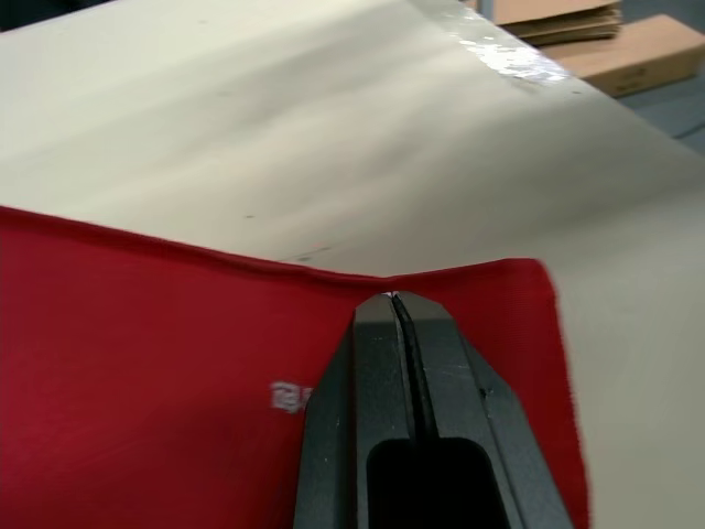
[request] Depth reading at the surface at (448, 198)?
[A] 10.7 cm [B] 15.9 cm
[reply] B
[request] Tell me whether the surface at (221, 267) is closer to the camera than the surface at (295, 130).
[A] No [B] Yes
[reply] B
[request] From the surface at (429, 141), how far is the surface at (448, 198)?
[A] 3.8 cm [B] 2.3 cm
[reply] A
